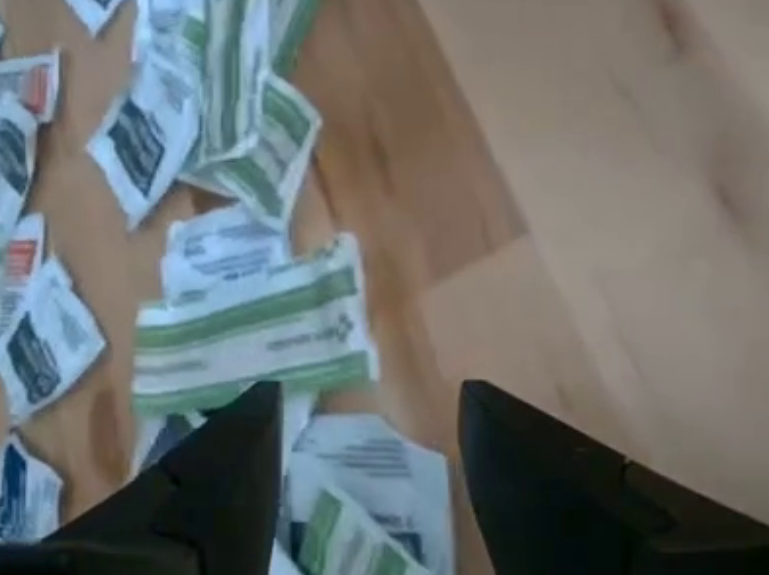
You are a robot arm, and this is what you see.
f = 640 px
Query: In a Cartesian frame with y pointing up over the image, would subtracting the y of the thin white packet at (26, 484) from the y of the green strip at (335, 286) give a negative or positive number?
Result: positive
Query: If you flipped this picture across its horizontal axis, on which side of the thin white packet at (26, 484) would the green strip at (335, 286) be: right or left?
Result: right
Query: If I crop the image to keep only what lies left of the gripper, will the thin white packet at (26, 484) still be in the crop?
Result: yes
